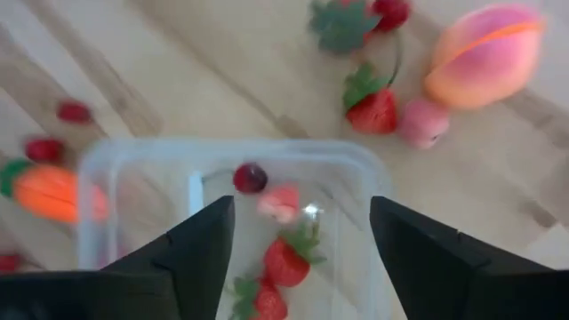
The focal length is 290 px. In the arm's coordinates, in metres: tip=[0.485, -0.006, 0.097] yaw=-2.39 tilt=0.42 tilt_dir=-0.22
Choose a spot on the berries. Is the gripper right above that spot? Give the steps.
Berries: at (284, 258)
Going straight down, the gripper lands at: (332, 183)
Offset right in the image ~ -0.035 m
Offset up in the image ~ -0.055 m
Image right, in the arm's axes = (cos(yaw), sin(yaw)) = (cos(-2.39), sin(-2.39)) = (-0.731, -0.683)
Image up, in the arm's axes = (-sin(yaw), cos(yaw)) = (0.683, -0.731)
Move = offset right * image right + offset up * image up = -0.035 * (-0.731, -0.683) + (-0.055) * (0.683, -0.731) = (-0.012, 0.064) m
Goal = tip + move = (0.485, -0.006) + (-0.012, 0.064) = (0.473, 0.058) m
Length of the move = sqrt((-0.012)**2 + 0.064**2) = 0.065 m
Lined up (within 0.02 m)? 0.065 >= 0.02, so no
